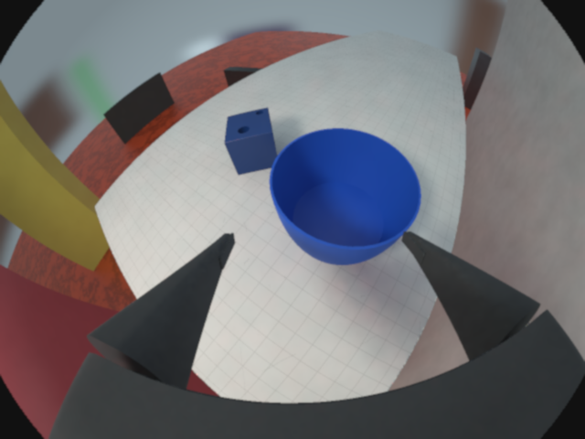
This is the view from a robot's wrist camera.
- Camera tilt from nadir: 29°
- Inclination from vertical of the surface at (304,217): 90°
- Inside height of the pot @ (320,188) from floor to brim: 2.8 inches
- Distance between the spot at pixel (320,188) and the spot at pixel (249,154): 3.8 inches
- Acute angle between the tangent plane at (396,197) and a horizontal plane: 81°
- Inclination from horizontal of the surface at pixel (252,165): 90°
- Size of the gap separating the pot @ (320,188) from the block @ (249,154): 1.8 inches
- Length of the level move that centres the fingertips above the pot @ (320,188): 2.5 inches
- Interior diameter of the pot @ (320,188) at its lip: 4.8 inches
